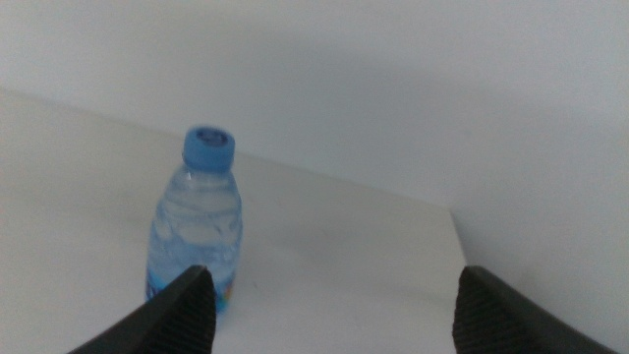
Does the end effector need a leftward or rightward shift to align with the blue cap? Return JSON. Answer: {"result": "left"}
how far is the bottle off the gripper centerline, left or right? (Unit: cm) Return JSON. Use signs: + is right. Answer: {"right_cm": -9.9}
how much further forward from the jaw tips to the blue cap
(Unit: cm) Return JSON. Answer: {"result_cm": 17.7}
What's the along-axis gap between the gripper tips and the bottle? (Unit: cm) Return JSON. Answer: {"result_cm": 17.2}
